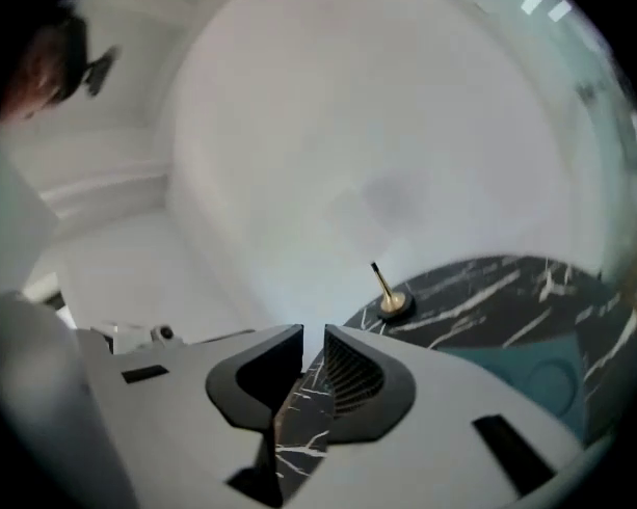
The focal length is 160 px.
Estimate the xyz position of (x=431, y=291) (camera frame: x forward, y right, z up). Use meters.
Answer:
(0.432, 0.359, -0.120)

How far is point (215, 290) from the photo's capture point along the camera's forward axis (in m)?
1.250

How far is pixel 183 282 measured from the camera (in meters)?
1.062

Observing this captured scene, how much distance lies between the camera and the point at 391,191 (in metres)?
0.478

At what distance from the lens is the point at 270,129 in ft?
1.719

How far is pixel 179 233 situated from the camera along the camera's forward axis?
1.122 meters

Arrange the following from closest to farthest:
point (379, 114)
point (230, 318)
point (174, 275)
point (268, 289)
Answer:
point (379, 114), point (268, 289), point (174, 275), point (230, 318)

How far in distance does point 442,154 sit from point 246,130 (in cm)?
78.1

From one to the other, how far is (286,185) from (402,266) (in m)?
0.563

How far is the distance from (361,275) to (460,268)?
368mm

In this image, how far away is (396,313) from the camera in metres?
0.426

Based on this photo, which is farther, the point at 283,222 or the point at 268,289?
the point at 268,289

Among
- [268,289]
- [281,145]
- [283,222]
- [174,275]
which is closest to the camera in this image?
[281,145]

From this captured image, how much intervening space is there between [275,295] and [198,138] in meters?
1.053

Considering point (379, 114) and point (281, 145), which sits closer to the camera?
point (379, 114)

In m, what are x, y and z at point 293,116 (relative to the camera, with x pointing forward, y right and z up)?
(0.477, -0.095, 0.526)

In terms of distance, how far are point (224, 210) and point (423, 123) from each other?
98.5cm

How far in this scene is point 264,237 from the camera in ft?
2.482

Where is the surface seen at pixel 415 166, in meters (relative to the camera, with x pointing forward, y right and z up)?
(0.419, 0.313, 0.281)

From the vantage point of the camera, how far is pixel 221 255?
0.967 m

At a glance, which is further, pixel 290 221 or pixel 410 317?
pixel 290 221

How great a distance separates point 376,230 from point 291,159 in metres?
0.435

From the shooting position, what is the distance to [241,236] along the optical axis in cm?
81.8
